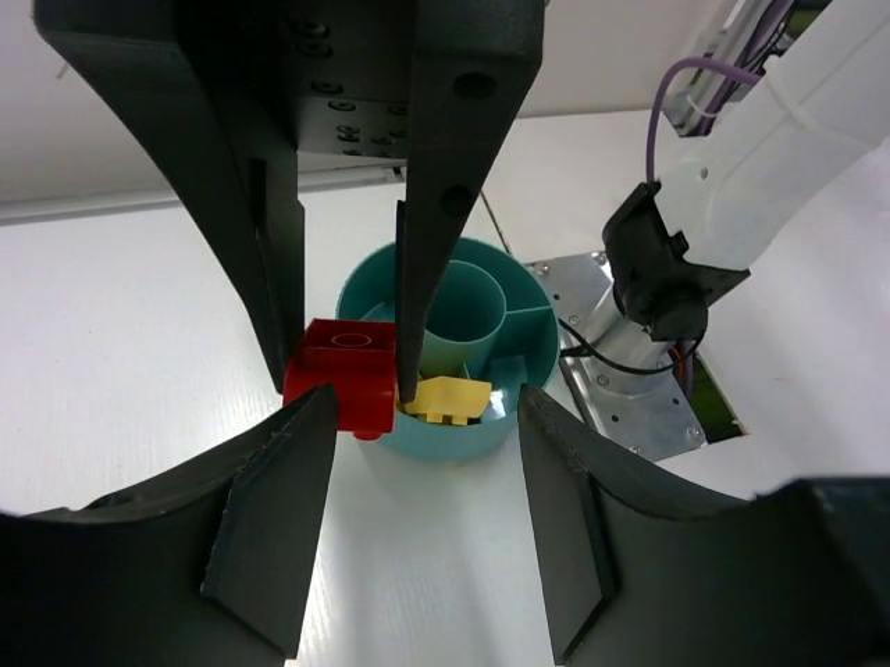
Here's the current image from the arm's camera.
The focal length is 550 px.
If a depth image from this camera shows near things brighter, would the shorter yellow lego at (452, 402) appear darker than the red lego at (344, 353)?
yes
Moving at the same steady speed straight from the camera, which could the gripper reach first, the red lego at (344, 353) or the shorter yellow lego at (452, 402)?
the red lego
